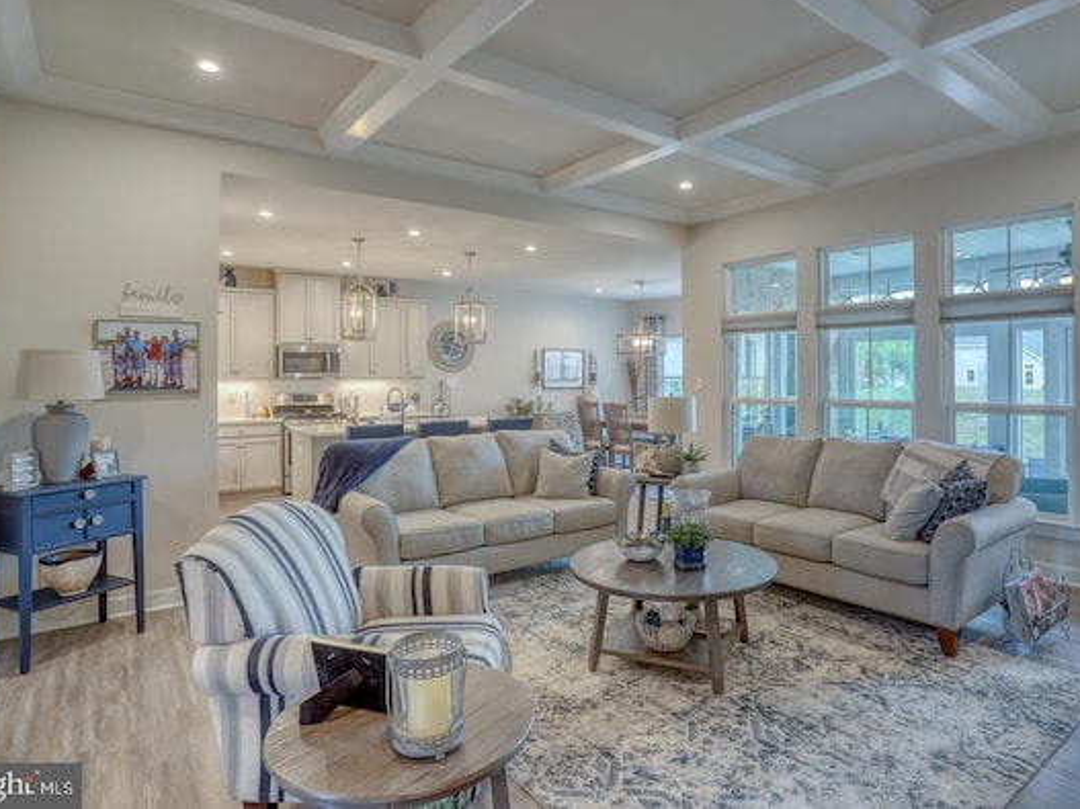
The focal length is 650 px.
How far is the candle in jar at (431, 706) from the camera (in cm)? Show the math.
Edges: (428, 678), (428, 737)
Actual size ≈ 12.2 cm
Apparent size = 737 - 678 = 59 px
Depth = focal length · actual size / apparent size = 650 · 12.2 / 59 = 134.4 cm
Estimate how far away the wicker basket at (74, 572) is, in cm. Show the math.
Edges: (39, 566), (101, 566)
Actual size ≈ 31.7 cm
Apparent size = 101 - 39 = 62 px
Depth = focal length · actual size / apparent size = 650 · 31.7 / 62 = 332.3 cm
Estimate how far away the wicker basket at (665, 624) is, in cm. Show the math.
Edges: (633, 622), (697, 622)
Actual size ≈ 29.4 cm
Apparent size = 697 - 633 = 64 px
Depth = focal length · actual size / apparent size = 650 · 29.4 / 64 = 298.6 cm
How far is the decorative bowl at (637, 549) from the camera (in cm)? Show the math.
Edges: (616, 543), (664, 542)
Actual size ≈ 23.0 cm
Apparent size = √((664 - 616)² + (543 - 542)²) = 48 px
Depth = focal length · actual size / apparent size = 650 · 23.0 / 48 = 311.5 cm
